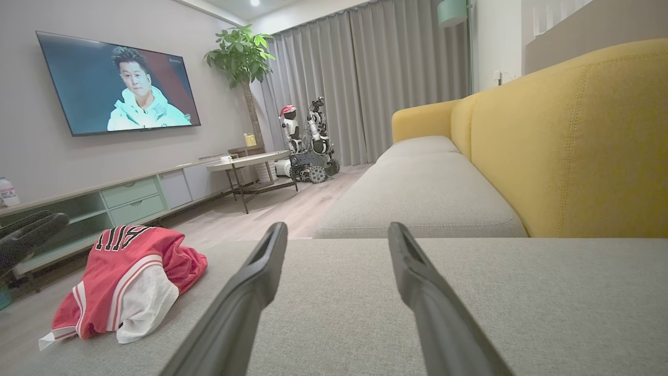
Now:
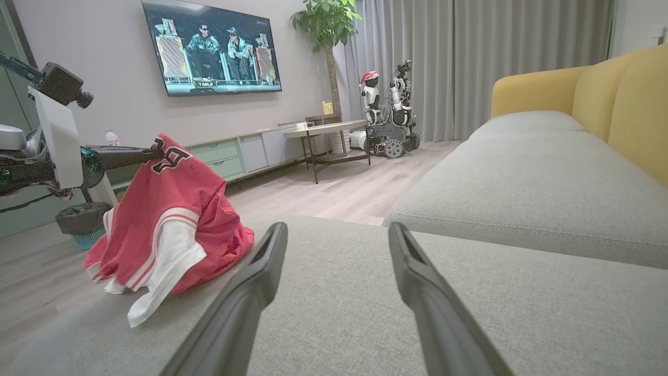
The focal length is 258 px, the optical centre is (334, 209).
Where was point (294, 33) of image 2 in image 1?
[209, 70]
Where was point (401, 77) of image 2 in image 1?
[316, 111]
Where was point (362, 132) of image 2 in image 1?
[286, 161]
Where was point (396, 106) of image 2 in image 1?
[315, 137]
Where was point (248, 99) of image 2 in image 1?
[164, 135]
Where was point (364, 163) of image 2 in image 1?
[292, 190]
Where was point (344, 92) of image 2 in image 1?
[264, 125]
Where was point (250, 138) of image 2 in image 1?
[171, 174]
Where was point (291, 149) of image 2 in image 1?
[217, 182]
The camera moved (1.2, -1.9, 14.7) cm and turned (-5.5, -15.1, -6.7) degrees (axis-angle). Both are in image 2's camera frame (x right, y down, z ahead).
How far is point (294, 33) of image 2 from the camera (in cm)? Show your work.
Same point in image 1: (209, 70)
Lens distortion: small
Corrected for the turn = (209, 70) rotated by (5.5, 15.1, 6.7) degrees = (298, 39)
Shift in y = 39 - 33 = 6 px, too small to triangulate
Depth by eye ≈ 304.7 cm
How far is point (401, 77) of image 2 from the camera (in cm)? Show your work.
Same point in image 1: (316, 111)
Lens distortion: small
Corrected for the turn = (316, 111) rotated by (5.5, 15.1, 6.7) degrees = (399, 81)
Shift in y = 81 - 77 = 4 px, too small to triangulate
Depth by eye ≈ 271.3 cm
